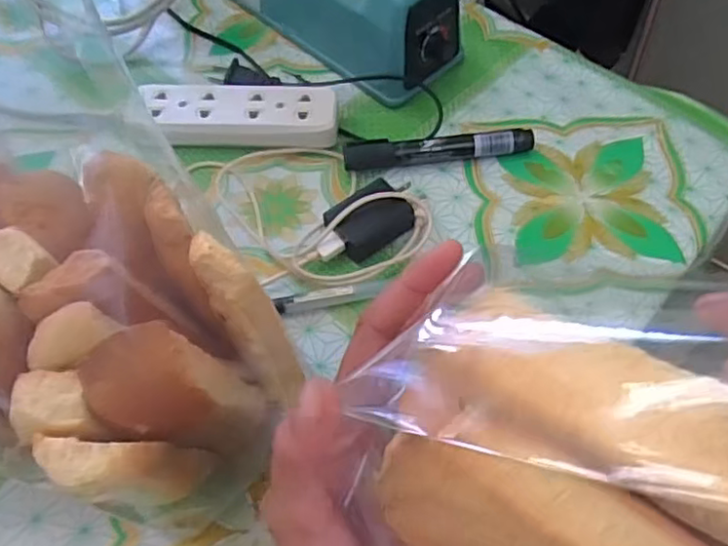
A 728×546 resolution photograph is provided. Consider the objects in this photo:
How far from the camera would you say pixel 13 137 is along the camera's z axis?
456 millimetres

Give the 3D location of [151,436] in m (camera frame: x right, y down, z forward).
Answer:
(-0.079, 0.061, 0.245)

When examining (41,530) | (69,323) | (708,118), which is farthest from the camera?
(708,118)

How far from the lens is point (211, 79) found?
0.48 m

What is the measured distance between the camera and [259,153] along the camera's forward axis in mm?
457

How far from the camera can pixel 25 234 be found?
0.861 ft

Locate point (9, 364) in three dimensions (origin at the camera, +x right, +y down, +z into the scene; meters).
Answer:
(-0.132, 0.034, 0.246)

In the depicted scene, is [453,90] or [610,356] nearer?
[610,356]

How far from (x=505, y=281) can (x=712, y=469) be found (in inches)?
8.61

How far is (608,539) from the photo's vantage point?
6.76 inches

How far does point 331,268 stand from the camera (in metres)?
0.41

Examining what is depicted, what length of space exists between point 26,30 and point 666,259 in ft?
1.65

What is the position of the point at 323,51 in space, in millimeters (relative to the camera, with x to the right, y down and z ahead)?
(-32, -173, 509)

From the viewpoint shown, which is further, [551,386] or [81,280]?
[81,280]

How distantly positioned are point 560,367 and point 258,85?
1.102 feet

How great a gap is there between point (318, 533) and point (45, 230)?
6.54 inches

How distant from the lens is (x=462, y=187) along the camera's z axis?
1.440 ft

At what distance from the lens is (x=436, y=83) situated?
495mm

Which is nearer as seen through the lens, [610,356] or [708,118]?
[610,356]

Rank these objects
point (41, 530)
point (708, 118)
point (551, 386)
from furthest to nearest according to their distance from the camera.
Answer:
point (708, 118), point (41, 530), point (551, 386)

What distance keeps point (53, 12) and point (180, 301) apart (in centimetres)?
33.6

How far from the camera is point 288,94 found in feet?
1.49

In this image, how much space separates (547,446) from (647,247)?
0.26 meters
